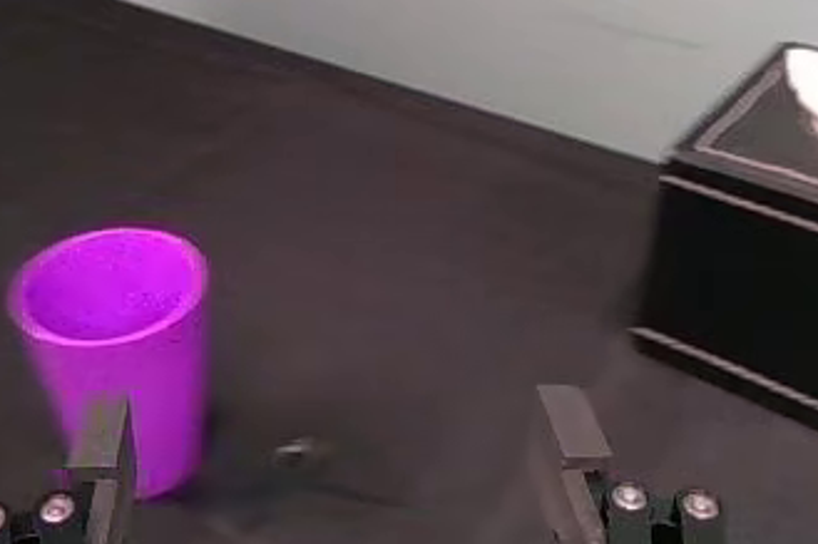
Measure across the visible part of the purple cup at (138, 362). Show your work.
Physical size ≈ 5.7 cm
Opposite edges: (33, 362), (205, 362)
Size in the image = 205 - 33 = 172 px
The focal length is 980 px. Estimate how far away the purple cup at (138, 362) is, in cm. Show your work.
Depth = focal length * physical size / size in the image = 980 * 5.7 / 172 = 32.5 cm
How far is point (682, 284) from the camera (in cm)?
37.4
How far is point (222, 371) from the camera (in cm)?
40.6
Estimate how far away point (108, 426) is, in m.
0.168
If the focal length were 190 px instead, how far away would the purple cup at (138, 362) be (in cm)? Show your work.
Depth = focal length * physical size / size in the image = 190 * 5.7 / 172 = 6.3 cm
